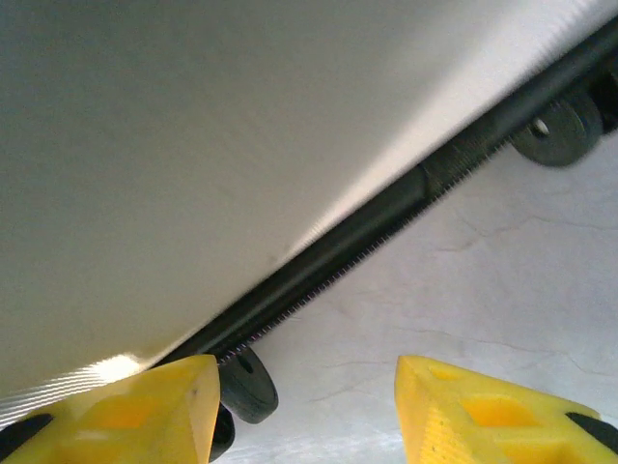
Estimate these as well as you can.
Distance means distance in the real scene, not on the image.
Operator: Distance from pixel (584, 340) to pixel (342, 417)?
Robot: That's roughly 15.8 cm.
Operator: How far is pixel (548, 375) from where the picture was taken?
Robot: It's 23.1 cm away.
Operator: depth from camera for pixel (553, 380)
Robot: It's roughly 23.1 cm from the lens.
